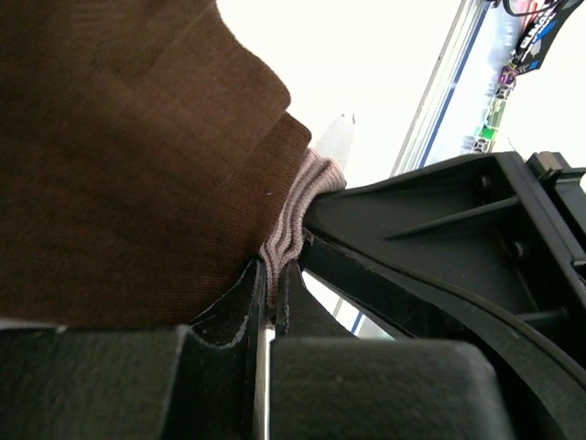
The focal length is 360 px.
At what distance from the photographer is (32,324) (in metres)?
0.08

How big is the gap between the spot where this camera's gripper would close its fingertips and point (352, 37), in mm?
104

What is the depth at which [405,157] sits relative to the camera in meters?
0.30

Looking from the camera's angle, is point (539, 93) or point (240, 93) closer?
point (240, 93)

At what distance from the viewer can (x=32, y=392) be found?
0.101 feet

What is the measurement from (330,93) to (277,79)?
0.04 metres

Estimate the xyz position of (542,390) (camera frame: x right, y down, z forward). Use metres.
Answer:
(0.072, 0.048, 0.102)

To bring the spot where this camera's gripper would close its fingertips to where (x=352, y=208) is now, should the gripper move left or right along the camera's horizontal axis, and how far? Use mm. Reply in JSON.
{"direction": "right", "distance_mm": 30}

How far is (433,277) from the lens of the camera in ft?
0.39

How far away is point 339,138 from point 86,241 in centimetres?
13.0

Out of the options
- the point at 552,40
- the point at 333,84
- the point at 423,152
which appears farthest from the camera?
the point at 552,40

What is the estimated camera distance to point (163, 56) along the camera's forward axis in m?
0.08

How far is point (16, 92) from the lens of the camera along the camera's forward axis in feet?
0.20

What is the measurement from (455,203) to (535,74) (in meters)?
0.86

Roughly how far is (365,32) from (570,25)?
801 millimetres

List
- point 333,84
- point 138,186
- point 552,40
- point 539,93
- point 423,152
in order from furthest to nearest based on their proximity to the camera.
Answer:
point 539,93 → point 552,40 → point 423,152 → point 333,84 → point 138,186

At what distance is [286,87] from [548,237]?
98 millimetres

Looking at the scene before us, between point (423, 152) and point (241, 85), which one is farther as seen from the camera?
point (423, 152)

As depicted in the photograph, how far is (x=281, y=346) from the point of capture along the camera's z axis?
34 mm

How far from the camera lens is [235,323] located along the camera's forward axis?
0.265ft

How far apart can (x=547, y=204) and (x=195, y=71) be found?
0.393 feet

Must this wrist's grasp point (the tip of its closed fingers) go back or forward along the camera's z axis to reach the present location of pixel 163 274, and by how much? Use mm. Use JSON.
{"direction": "back", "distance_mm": 42}

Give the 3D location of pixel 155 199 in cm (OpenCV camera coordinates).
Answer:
(-3.6, -0.6, 9.5)

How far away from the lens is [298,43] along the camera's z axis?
12.4cm

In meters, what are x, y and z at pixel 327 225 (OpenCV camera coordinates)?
(0.013, 0.001, 0.135)

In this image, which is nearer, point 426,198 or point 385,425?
point 385,425

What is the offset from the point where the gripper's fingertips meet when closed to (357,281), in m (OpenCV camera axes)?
(0.035, 0.009, 0.010)
